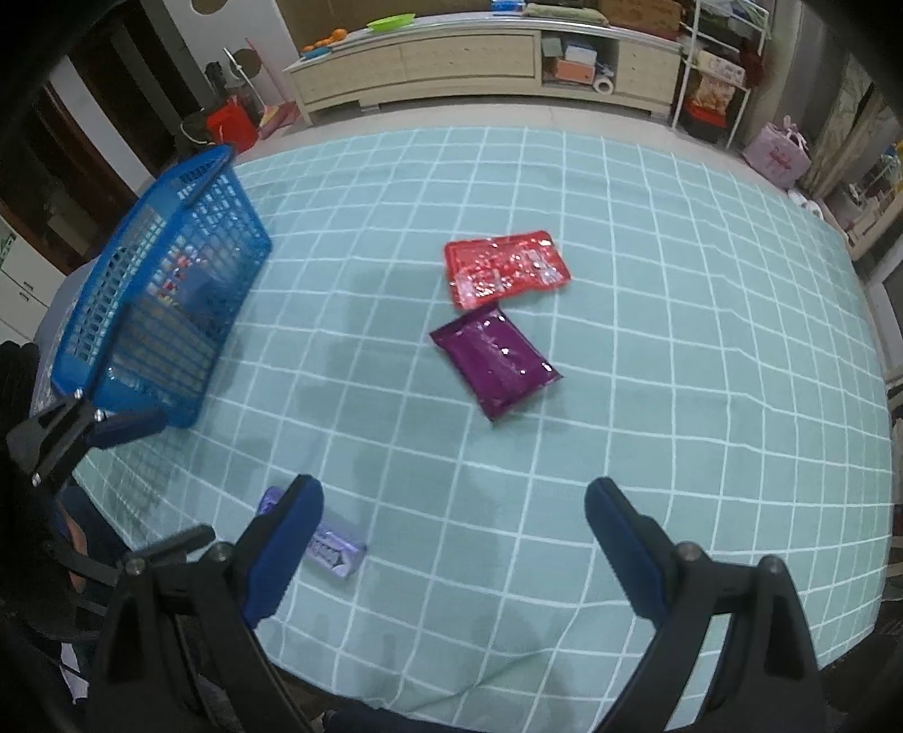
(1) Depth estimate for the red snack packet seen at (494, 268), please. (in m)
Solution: 0.252 metres
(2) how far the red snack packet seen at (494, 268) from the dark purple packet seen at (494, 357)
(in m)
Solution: 0.074 metres
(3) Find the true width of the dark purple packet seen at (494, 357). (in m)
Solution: 0.050 metres
